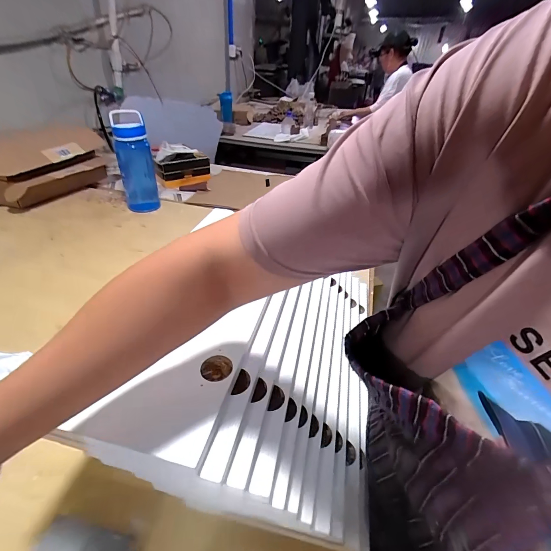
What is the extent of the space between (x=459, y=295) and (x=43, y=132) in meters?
1.449

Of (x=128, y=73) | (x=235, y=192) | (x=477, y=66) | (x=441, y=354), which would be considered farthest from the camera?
(x=128, y=73)

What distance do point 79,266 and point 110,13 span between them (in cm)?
171.8

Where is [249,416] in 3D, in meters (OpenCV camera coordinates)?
(-0.027, 0.148, 0.318)

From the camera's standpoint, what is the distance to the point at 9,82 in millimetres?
1227

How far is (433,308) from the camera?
0.739 feet

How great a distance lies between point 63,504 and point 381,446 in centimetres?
37.4

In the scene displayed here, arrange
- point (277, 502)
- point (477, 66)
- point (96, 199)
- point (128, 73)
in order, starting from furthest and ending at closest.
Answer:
1. point (128, 73)
2. point (96, 199)
3. point (277, 502)
4. point (477, 66)

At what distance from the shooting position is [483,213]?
0.177 metres

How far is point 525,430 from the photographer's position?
178 mm

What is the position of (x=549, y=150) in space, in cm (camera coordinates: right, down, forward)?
(13.8, -6.3, 15.2)

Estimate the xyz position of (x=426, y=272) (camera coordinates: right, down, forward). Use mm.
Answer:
(116, -2, 235)

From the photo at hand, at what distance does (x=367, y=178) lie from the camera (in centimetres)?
18.7

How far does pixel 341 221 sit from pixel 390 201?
0.032 m

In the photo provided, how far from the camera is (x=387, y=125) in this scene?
182 mm

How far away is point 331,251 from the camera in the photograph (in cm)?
21.8

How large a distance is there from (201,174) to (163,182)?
176mm

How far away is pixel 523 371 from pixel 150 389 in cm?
30.4

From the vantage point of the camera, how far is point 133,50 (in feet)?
5.779

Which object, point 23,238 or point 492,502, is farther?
point 23,238

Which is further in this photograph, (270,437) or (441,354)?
(270,437)

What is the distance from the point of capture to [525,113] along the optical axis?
14.9cm
